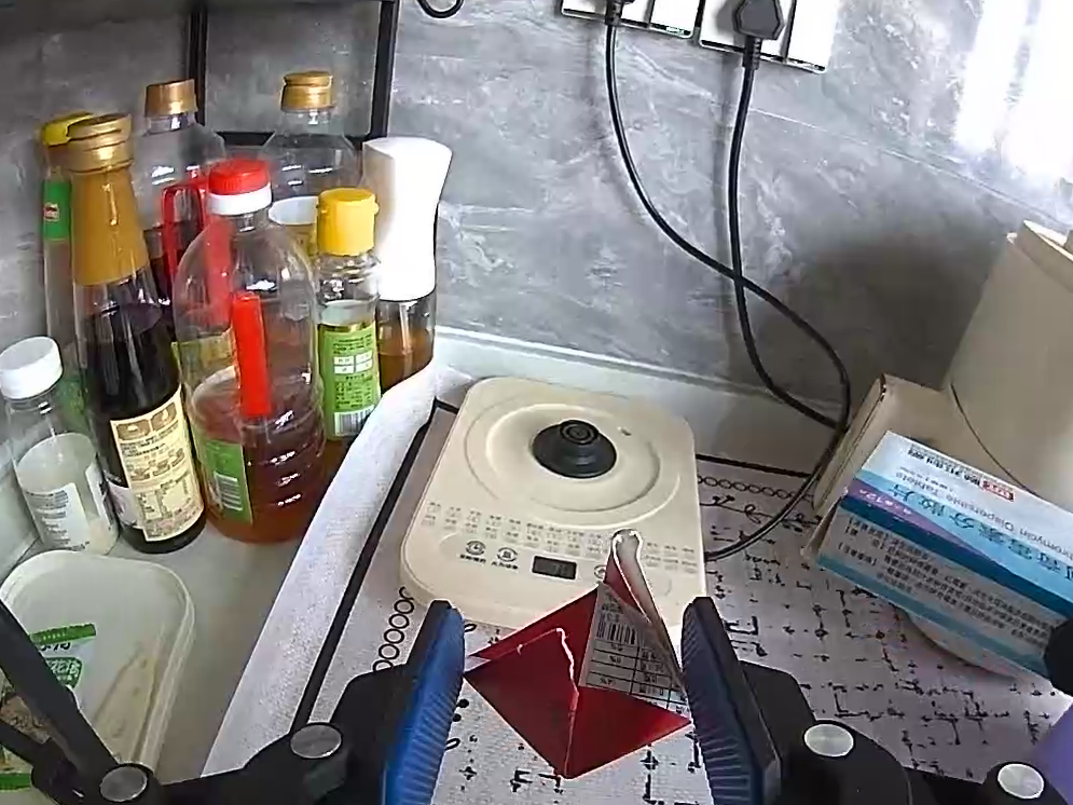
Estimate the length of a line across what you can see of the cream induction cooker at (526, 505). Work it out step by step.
True span ≈ 17.0 cm
Edges: (427, 486), (701, 540)
Span in the image = sqrt((701 - 427)^2 + (540 - 486)^2) = 279 px
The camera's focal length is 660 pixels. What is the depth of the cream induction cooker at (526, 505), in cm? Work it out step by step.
Depth = focal length * true span / span in the image = 660 * 17.0 / 279 = 40.2 cm
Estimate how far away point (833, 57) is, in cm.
36.3
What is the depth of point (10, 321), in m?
0.288
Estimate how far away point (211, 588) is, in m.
0.339
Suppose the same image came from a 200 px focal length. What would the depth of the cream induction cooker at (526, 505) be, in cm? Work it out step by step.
Depth = focal length * true span / span in the image = 200 * 17.0 / 279 = 12.2 cm
